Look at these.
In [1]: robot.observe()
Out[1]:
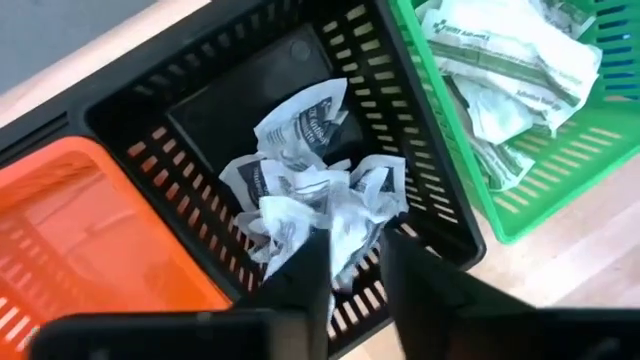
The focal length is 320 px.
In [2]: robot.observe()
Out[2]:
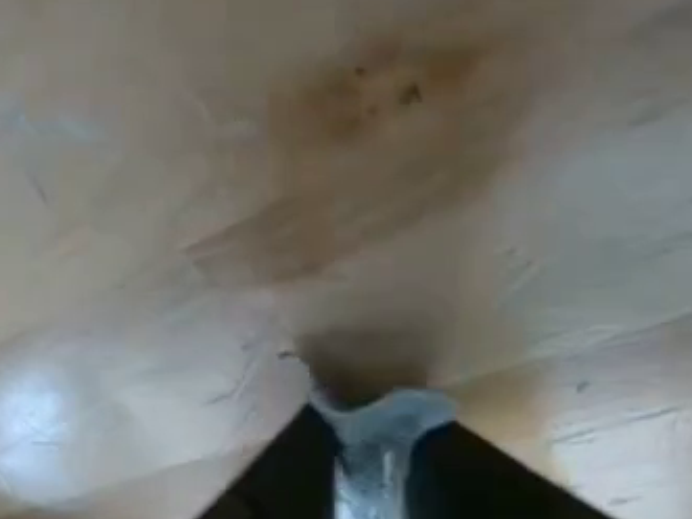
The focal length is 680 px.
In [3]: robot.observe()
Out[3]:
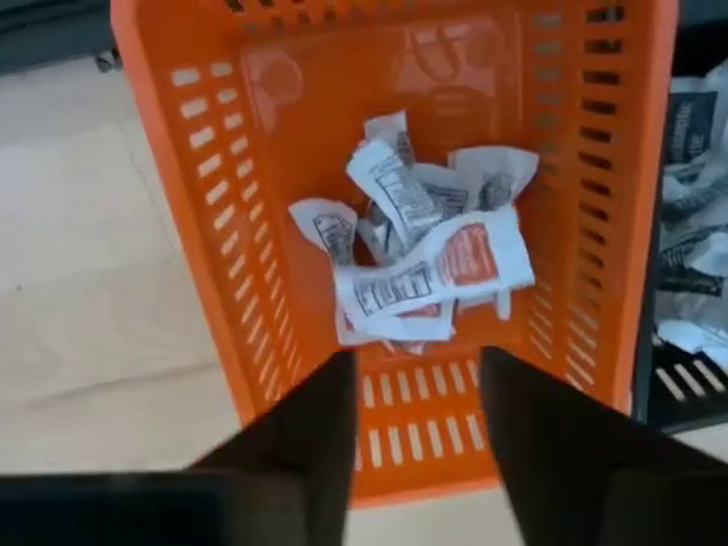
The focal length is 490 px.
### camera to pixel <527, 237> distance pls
Roughly 175 mm from the viewpoint.

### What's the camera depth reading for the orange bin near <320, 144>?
Estimated at 158 mm.

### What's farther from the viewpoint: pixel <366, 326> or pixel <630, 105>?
Pixel <366, 326> is further.

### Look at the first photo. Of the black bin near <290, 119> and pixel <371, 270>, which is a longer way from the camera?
Pixel <371, 270>, I'd say.

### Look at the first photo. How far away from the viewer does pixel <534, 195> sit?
170 mm.

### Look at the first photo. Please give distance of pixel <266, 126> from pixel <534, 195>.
I get 143 mm.

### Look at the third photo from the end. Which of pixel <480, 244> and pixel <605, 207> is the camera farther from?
Pixel <605, 207> is further away.

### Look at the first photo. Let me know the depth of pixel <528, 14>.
I'd estimate 146 mm.

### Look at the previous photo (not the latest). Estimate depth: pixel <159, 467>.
Close to 120 mm.

